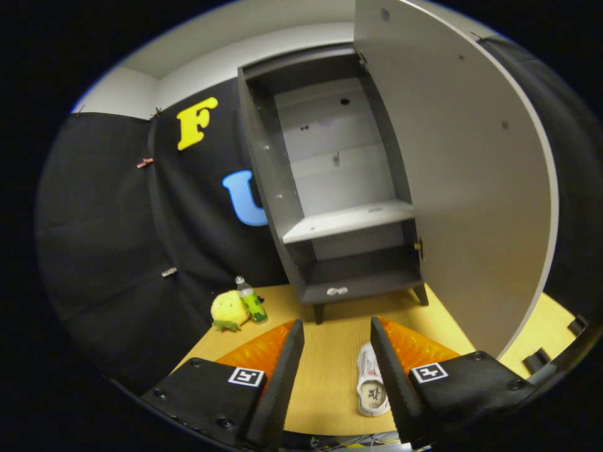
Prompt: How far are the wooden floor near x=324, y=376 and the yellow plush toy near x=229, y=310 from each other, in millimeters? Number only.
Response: 428

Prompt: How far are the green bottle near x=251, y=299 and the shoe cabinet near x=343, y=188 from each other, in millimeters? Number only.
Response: 539

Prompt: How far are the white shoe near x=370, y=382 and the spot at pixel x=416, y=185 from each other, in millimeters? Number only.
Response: 471

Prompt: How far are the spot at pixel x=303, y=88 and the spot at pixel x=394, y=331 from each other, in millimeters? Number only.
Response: 850

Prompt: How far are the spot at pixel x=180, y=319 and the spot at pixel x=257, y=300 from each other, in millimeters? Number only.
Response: 650

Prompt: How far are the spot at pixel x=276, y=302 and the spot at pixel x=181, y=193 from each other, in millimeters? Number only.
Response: 753

